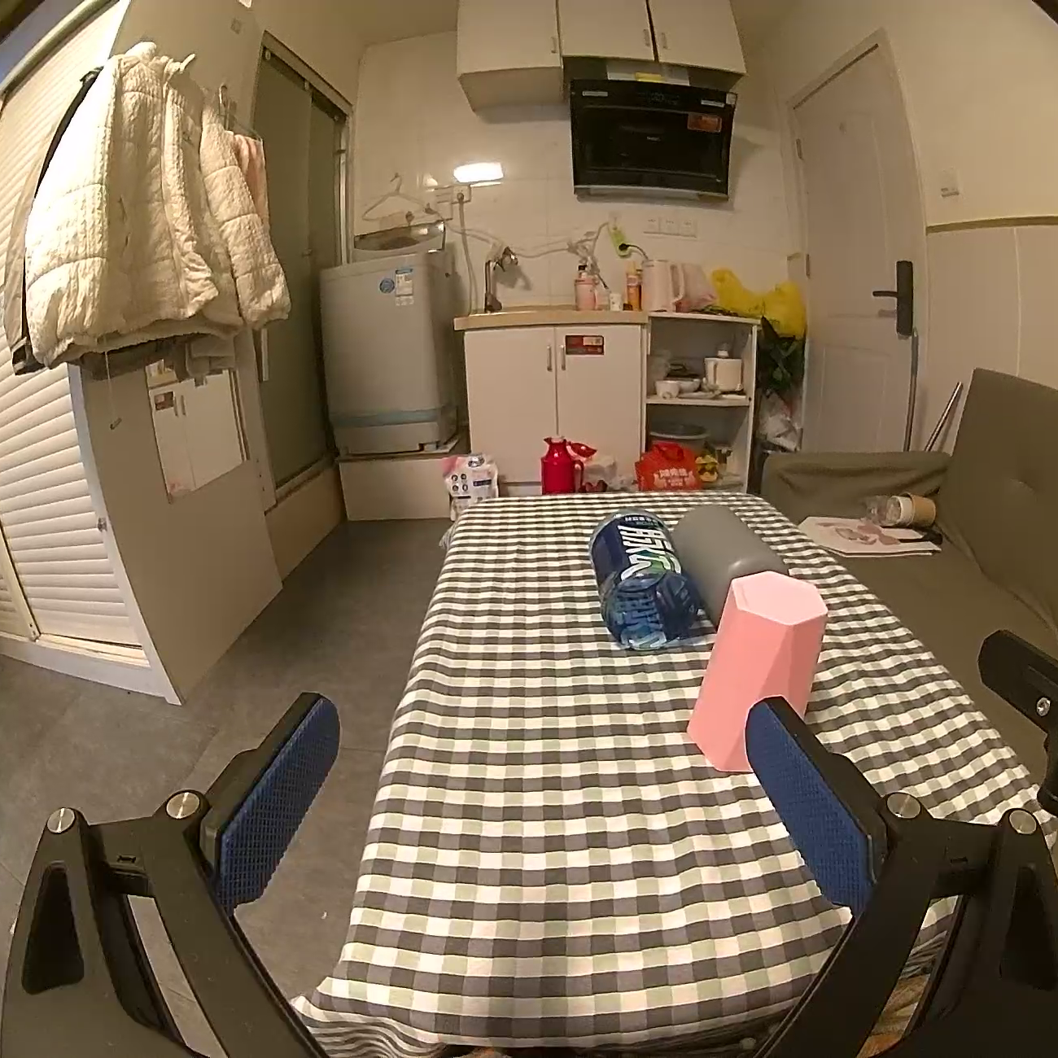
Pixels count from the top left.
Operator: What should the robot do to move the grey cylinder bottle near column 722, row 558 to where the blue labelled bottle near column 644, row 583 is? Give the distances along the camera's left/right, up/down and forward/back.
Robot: 6.4 cm to the left, 1.6 cm down and 2.6 cm back.
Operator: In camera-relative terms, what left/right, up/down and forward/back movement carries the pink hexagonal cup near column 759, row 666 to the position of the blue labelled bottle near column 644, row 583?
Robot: 3.6 cm to the left, 3.5 cm up and 10.5 cm forward.
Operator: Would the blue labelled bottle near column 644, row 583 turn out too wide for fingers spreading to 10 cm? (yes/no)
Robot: No.
